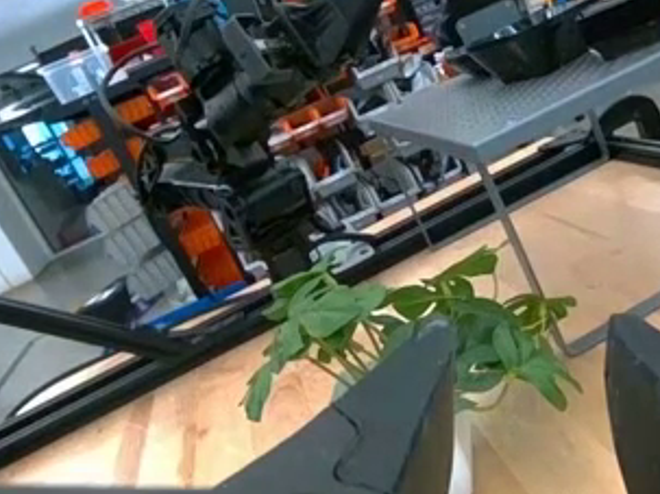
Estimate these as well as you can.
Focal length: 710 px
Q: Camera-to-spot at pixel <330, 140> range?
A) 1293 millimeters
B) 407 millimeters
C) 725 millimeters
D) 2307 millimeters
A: D
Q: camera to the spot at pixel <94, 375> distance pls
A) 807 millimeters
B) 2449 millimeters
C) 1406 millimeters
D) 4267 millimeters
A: A
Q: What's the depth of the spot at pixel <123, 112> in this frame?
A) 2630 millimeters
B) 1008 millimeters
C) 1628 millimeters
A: A
